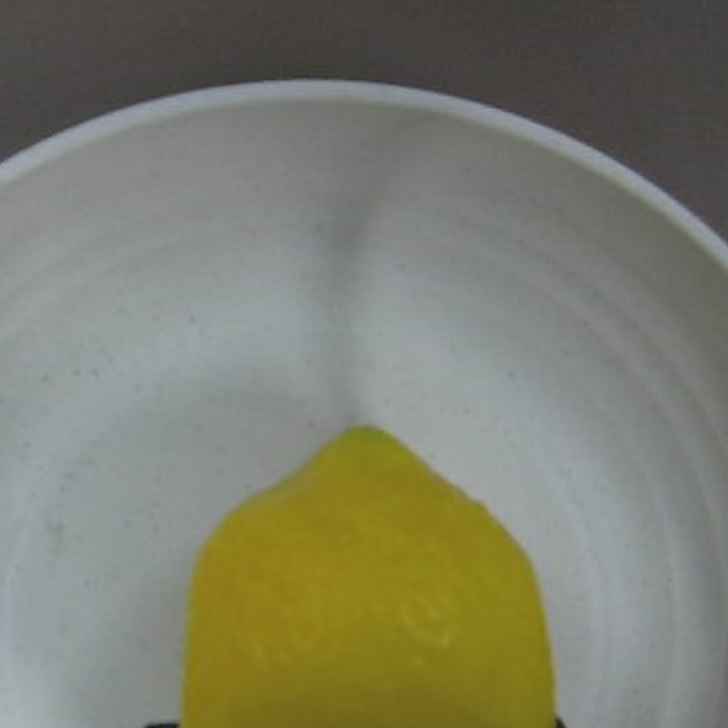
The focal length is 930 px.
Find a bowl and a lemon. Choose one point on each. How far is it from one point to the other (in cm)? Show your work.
Bowl: pixel (207, 281), depth ≈ 16.7 cm
Lemon: pixel (368, 724), depth ≈ 12.2 cm
Gap in the image plane ≈ 7.0 cm
Depth gap = 16.7 − 12.2 = 4.5 cm
Total distance = √(gap in the image plane² + depth gap²) = √(7.0² + 4.5²) = 8.3 cm
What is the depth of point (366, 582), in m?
0.123
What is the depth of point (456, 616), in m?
0.123
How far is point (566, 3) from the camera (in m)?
0.165
